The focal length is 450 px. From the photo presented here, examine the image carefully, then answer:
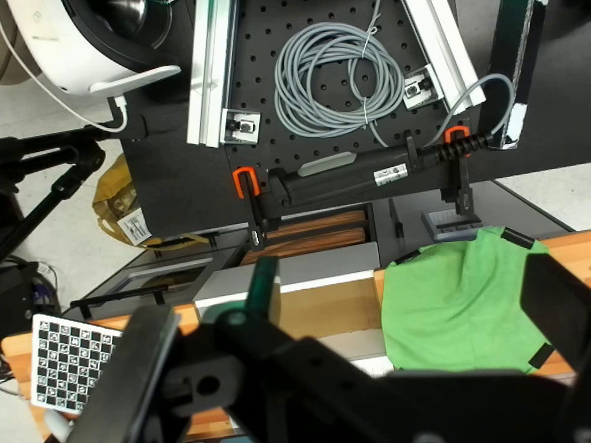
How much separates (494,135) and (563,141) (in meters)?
0.12

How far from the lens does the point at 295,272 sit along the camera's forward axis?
0.89 metres

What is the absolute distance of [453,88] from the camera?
2.070 ft

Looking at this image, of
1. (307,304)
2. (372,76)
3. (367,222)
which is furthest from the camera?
(367,222)

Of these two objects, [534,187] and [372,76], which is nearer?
[372,76]

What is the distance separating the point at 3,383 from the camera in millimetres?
1807

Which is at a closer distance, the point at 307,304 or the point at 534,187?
the point at 307,304

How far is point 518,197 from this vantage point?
101.8 cm

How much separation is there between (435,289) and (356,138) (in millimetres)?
294

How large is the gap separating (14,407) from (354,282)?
1658mm

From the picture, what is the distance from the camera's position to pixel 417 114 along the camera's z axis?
67.3 cm

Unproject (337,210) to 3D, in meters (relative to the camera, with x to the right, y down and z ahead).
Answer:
(0.128, -0.034, 1.359)

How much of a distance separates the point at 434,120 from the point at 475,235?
21.0 centimetres

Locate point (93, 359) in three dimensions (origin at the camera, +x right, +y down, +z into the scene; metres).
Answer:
(-0.373, 0.256, 0.866)

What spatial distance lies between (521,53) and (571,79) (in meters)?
0.11

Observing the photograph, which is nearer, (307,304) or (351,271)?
(351,271)

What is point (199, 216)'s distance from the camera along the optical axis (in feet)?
2.57

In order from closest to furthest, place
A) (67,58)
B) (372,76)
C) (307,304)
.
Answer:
(67,58)
(372,76)
(307,304)

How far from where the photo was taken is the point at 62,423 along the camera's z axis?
3.050 feet

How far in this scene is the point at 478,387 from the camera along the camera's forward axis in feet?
0.29

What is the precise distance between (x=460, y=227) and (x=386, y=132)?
24.5 cm

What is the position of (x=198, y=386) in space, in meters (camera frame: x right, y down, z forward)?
(-0.024, 0.041, 0.114)

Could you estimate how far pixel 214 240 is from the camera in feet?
4.34
